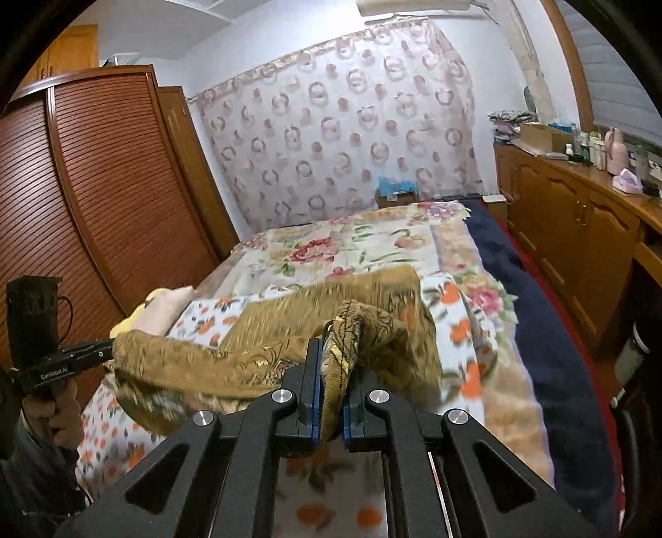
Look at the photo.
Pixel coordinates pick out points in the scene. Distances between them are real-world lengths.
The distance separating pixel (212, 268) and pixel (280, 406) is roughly 156.5 centimeters.
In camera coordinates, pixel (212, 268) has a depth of 146.6 centimeters.
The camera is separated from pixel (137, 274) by 94.3 centimeters.
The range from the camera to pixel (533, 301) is 53.5 centimeters.
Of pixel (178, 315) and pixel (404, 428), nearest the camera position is pixel (404, 428).
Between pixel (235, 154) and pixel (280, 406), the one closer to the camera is pixel (280, 406).
